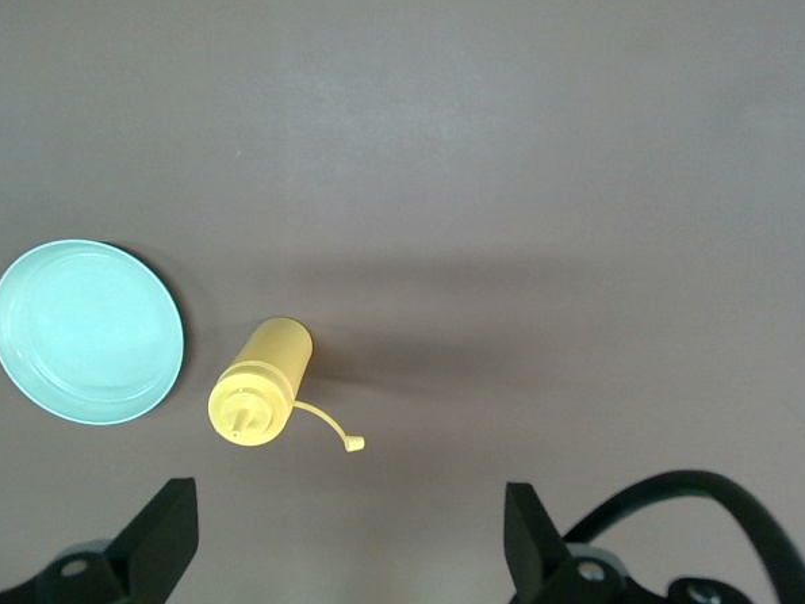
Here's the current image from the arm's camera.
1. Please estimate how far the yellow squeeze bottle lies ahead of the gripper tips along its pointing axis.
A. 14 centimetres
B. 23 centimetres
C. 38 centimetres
B. 23 centimetres
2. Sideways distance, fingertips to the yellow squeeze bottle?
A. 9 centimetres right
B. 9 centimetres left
B. 9 centimetres left
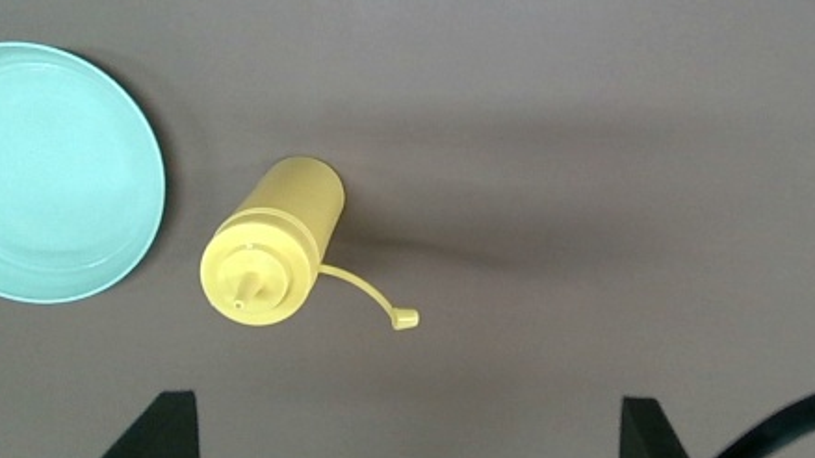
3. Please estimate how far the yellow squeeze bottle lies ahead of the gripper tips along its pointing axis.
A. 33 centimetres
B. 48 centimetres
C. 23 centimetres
C. 23 centimetres
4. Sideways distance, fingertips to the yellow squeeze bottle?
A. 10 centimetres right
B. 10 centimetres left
B. 10 centimetres left
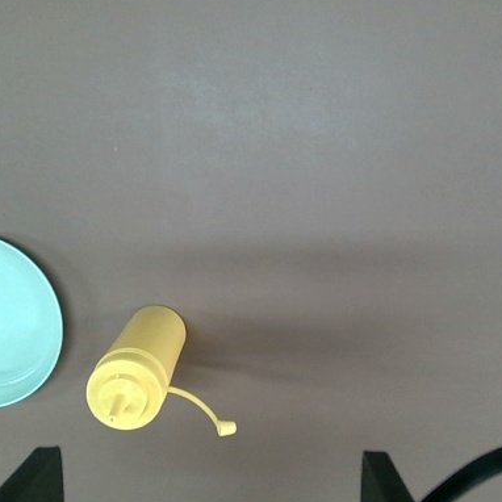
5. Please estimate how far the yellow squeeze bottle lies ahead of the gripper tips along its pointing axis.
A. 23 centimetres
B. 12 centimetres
A. 23 centimetres
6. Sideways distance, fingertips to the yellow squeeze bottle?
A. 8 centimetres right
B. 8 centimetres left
B. 8 centimetres left
